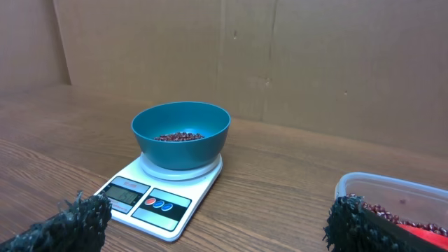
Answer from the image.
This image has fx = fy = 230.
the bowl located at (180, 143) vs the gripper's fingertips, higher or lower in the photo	higher
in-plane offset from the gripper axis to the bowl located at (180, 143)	left by 6.0 centimeters, down by 8.6 centimeters
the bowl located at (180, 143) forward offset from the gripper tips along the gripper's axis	20.9 centimeters
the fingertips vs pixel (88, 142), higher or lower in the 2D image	lower
